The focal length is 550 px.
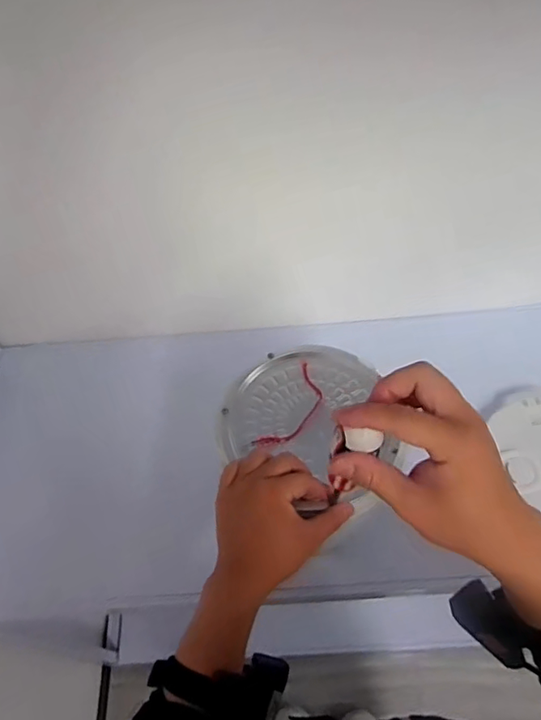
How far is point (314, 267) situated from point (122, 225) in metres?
0.29

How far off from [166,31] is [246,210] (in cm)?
25.0

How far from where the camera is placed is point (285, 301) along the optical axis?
33.62 inches

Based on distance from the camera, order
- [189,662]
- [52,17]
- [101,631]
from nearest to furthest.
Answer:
[189,662] → [52,17] → [101,631]

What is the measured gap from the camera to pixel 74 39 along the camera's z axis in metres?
0.69

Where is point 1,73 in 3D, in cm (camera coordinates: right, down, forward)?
(-32.8, -35.0, 67.4)

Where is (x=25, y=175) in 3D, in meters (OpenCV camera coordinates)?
(-0.328, -0.248, 0.741)

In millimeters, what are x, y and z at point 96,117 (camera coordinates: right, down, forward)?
(-232, -324, 738)

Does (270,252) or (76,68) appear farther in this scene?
(270,252)

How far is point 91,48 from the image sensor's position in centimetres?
70.0

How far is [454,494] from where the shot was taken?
34.4 cm

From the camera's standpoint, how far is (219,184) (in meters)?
0.81

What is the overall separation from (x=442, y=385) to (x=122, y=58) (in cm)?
61.6

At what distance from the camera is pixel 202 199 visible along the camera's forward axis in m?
0.81

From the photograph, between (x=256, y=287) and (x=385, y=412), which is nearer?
(x=385, y=412)

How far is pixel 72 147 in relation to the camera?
74.6cm

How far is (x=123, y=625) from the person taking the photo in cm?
145.8

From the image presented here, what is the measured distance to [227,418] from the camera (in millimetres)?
594

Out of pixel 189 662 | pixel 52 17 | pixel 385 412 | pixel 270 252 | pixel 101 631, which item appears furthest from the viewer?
pixel 101 631

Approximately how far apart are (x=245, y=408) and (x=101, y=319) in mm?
354

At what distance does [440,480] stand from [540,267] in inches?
23.55

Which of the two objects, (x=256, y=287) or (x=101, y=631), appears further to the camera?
(x=101, y=631)

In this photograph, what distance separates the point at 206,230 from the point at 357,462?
547 millimetres
